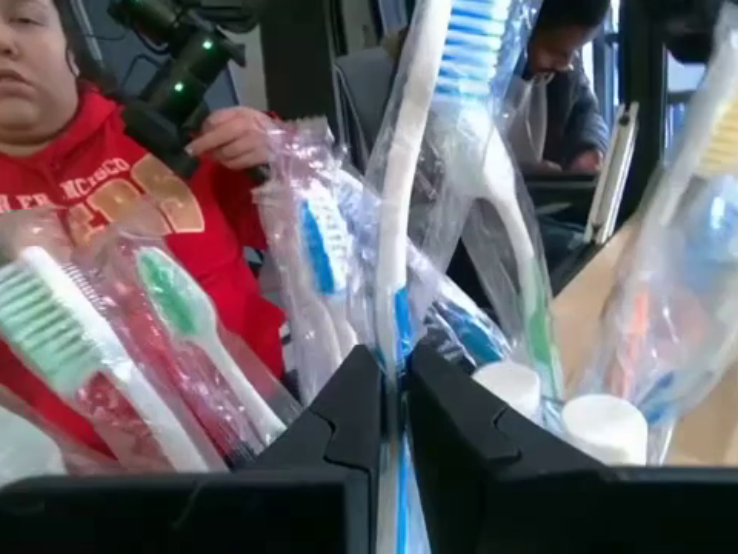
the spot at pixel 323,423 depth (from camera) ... 7 centimetres.
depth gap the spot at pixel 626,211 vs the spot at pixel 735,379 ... 25 centimetres.
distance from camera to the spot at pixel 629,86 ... 50 centimetres.
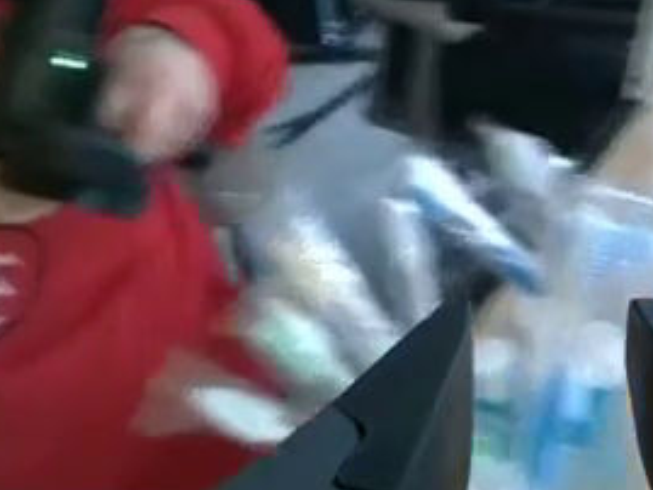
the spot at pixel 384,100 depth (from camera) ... 146 centimetres.
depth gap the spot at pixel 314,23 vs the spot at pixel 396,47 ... 152 centimetres.
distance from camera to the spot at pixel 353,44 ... 287 centimetres.
